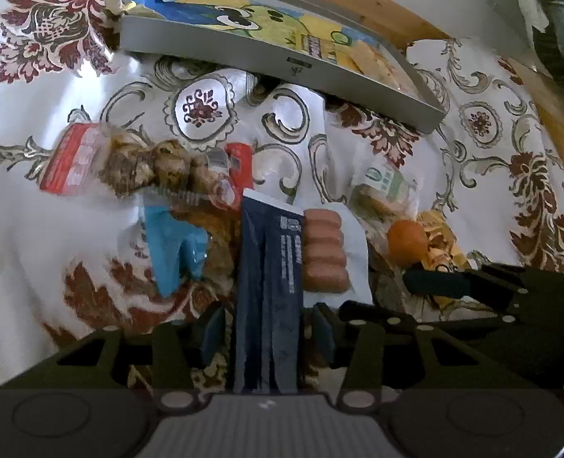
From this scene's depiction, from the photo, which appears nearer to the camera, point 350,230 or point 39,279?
point 39,279

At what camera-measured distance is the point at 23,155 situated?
145 mm

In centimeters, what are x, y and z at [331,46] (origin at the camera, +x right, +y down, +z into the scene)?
(6.5, -23.4, 34.3)

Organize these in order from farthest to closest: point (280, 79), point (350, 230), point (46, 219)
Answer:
1. point (280, 79)
2. point (350, 230)
3. point (46, 219)

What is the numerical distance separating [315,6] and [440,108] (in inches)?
10.59

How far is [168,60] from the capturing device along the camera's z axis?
253 millimetres

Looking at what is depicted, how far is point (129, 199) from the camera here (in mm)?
174

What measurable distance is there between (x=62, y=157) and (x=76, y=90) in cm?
6.9

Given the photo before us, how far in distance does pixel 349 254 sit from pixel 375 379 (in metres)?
0.146

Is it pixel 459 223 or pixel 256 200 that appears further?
pixel 459 223

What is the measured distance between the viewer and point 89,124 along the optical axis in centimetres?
17.8

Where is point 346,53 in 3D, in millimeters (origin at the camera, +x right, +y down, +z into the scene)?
(93, -248, 380)

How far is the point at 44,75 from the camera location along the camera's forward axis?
0.540 feet

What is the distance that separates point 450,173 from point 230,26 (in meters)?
0.313

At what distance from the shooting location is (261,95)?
0.915 feet

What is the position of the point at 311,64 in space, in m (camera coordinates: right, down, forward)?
(0.028, -0.148, 0.250)

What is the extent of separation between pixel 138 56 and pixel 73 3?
0.098 metres

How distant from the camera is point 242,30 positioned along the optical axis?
31.1cm

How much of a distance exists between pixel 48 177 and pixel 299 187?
0.182 metres

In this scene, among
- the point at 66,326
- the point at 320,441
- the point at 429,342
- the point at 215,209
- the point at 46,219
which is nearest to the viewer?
the point at 320,441

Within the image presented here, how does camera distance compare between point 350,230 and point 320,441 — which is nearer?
point 320,441

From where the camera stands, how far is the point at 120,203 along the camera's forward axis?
0.563 feet

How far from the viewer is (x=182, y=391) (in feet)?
0.195
